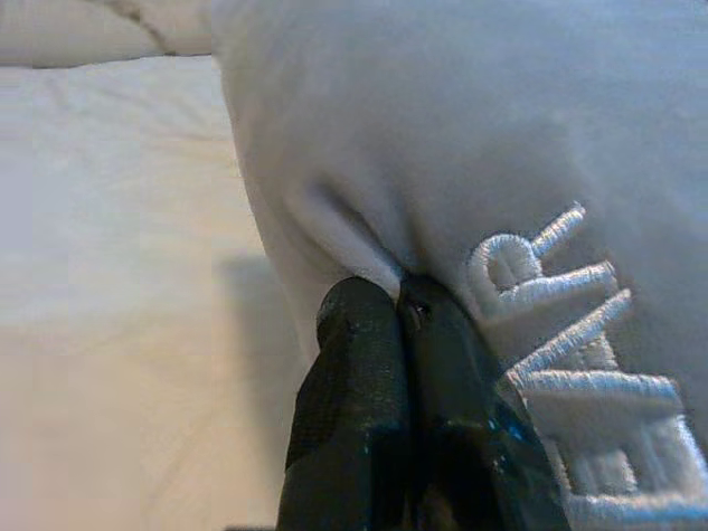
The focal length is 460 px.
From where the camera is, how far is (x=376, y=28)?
0.108 meters

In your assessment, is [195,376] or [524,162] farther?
[195,376]

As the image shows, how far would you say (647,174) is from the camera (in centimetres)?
8.1

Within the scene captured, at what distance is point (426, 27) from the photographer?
10.4 cm

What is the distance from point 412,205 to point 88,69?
998 millimetres

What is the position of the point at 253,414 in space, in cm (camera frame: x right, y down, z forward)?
(-6.4, 9.4, 28.8)

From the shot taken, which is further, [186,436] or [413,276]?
[186,436]

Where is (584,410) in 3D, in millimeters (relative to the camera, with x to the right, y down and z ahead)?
(36, 23, 72)

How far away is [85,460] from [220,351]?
0.103 meters

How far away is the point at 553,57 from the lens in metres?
0.098

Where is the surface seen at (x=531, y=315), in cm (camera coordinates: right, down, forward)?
(3.0, 0.9, 7.7)

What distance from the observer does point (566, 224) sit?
79mm

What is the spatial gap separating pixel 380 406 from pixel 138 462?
250 millimetres

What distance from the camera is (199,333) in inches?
13.43

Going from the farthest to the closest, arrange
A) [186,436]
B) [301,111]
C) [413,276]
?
[186,436] → [301,111] → [413,276]

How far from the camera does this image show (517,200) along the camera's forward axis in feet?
0.270

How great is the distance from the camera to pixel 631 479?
2.69 inches

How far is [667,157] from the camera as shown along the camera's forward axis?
8.3 centimetres

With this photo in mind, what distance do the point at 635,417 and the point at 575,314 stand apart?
0.057ft

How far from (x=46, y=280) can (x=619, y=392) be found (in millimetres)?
429

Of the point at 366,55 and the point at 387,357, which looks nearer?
the point at 387,357

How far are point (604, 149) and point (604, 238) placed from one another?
0.019m

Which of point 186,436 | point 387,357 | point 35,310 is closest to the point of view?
point 387,357
